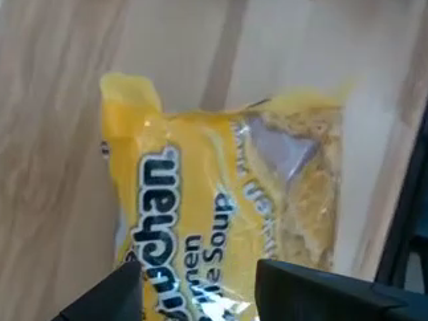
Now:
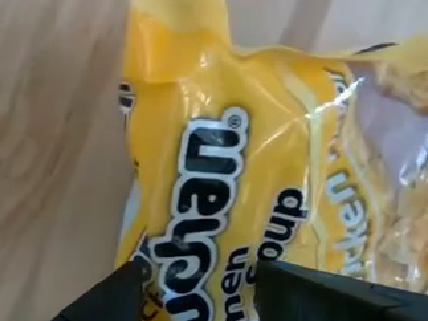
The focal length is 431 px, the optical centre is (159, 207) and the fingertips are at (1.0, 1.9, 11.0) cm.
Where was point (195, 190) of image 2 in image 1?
[152, 197]
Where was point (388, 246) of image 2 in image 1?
[287, 224]
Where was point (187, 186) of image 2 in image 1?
[147, 194]
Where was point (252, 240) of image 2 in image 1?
[203, 231]
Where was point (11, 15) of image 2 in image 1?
[26, 107]
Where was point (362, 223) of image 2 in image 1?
[270, 212]
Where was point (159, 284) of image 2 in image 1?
[139, 259]
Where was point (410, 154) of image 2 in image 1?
[289, 164]
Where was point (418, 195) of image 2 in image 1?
[297, 189]
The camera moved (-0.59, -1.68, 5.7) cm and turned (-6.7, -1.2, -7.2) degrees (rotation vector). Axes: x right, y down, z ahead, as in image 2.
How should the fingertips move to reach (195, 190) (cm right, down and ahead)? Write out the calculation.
In image 1: (152, 197)
Lens distortion: small
Without the rotation = (152, 197) rotated by (6.7, 1.2, 7.2) degrees = (165, 146)
Shift in y = 146 - 190 = -44 px
Pixels from centre = 146 - 207 = -61 px
Depth = (focal length · move down - pixels from centre · move ahead) / shift = (431 · (-1.68) - (-61) · 5.7) / (-44) = (-724.08 - (-347.7)) / (-44) = -376.38 / (-44) = 8.6 cm
Right of the camera = (x - centre x) · depth / focal length = (195 - 159) · 8.6 / 431 = 0.7 cm
Down from the camera = (y - centre y) · depth / focal length = (190 - 207) · 8.6 / 431 = -0.3 cm
From the fingertips = (right, down, depth) - fingertips = (0.7, -0.3, 8.6) - (1.0, 1.9, 11.0) = (-0.3, -2.2, -2.4) cm
Is that point where the fingertips would close? no
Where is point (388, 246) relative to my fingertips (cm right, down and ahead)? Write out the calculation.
In image 1: (287, 224)
Lens distortion: small
Without the rotation = (287, 224) rotated by (6.7, 1.2, 7.2) degrees = (297, 190)
Shift in x = 297 - 388 = -91 px
Pixels from centre = 297 - 159 = 138 px
Depth = (focal length · move right - pixels from centre · move ahead) / shift = (431 · (-0.59) - 138 · 5.7) / (-91) = (-254.29 - 786.6) / (-91) = -1040.89 / (-91) = 11.4 cm
Right of the camera = (x - centre x) · depth / focal length = (388 - 159) · 11.4 / 431 = 6.1 cm
Down from the camera = (y - centre y) · depth / focal length = (246 - 207) · 11.4 / 431 = 1.0 cm
From the fingertips = (right, down, depth) - fingertips = (6.1, 1.0, 11.4) - (1.0, 1.9, 11.0) = (5.1, -0.9, 0.4) cm
Is that point where the fingertips would close? no
